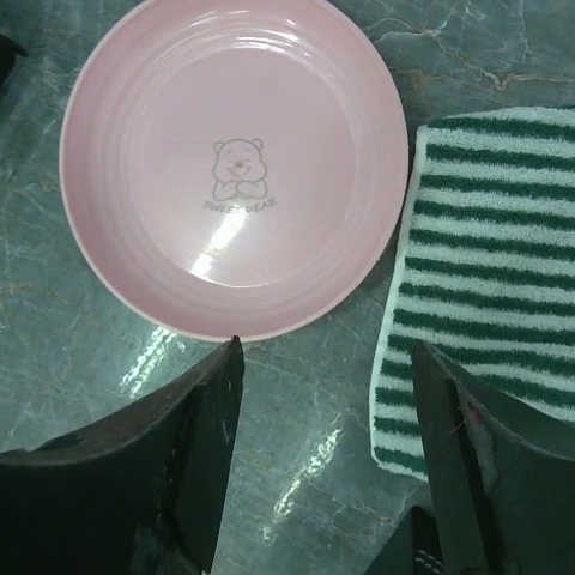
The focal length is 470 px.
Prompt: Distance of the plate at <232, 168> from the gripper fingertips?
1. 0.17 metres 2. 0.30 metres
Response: 1

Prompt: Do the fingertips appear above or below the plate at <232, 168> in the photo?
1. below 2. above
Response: 1

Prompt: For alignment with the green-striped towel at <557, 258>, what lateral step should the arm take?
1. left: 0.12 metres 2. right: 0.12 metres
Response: 2

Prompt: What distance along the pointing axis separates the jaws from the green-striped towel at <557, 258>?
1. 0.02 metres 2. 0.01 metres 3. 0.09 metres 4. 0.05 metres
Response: 3

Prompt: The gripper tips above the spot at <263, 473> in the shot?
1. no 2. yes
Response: 2

